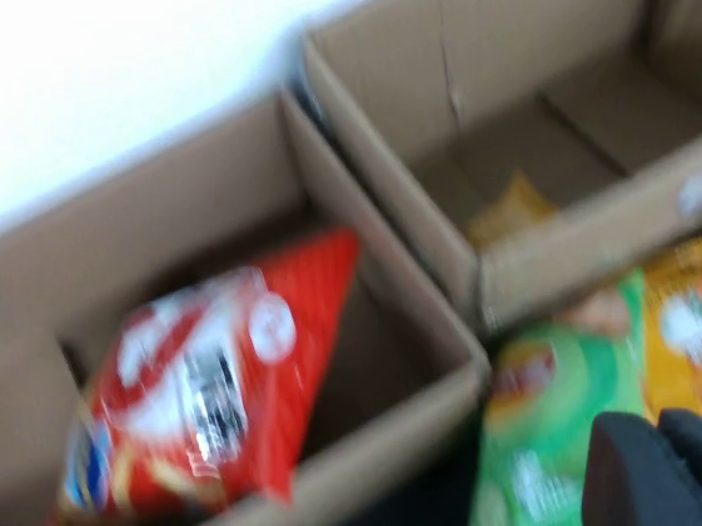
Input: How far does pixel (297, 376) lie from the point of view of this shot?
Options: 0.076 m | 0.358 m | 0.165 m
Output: 0.358 m
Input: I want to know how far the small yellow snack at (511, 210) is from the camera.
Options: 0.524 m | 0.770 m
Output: 0.524 m
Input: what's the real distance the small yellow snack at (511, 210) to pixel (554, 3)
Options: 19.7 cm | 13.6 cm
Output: 13.6 cm
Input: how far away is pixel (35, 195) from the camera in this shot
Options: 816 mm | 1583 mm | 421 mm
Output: 421 mm
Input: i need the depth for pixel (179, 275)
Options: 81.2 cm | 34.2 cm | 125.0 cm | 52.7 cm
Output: 52.7 cm
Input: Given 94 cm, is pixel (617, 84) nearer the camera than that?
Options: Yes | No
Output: Yes
